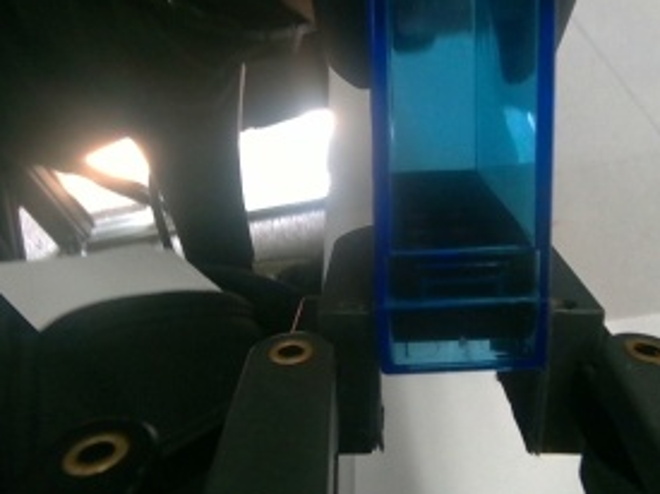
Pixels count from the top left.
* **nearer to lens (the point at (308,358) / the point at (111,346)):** The point at (308,358).
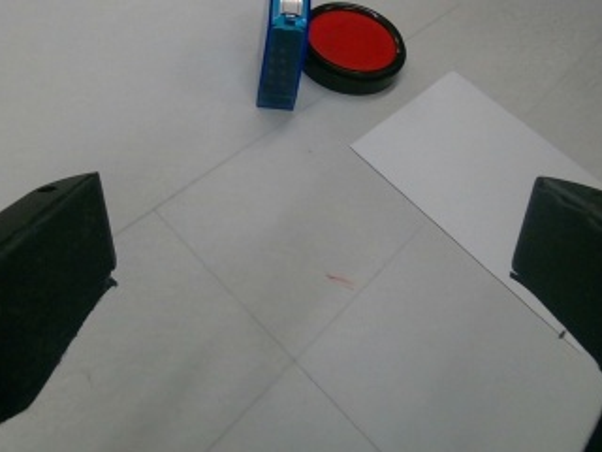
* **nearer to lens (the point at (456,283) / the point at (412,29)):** The point at (456,283).
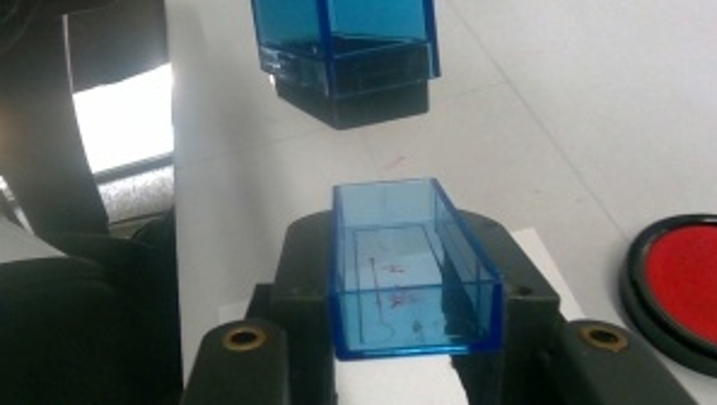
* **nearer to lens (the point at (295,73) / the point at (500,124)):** The point at (295,73).
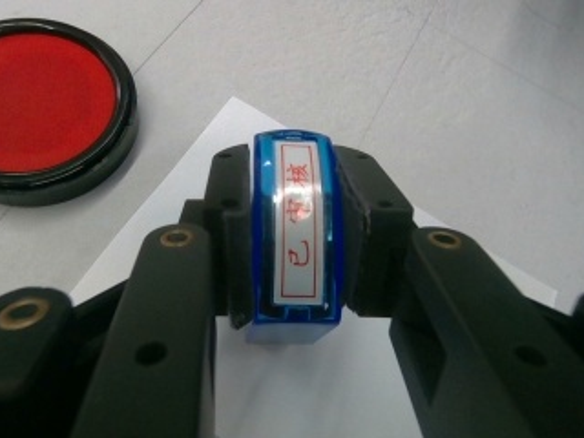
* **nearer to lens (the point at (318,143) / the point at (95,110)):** The point at (318,143).
